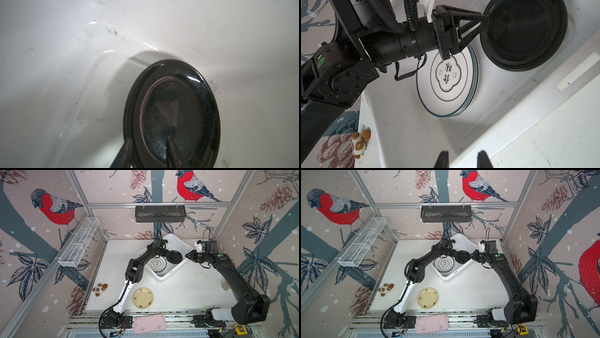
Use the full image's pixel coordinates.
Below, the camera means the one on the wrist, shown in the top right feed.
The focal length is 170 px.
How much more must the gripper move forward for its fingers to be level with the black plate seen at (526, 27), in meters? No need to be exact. Approximately 0.23 meters.
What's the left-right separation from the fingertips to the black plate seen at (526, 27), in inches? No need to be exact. Right 5 inches.
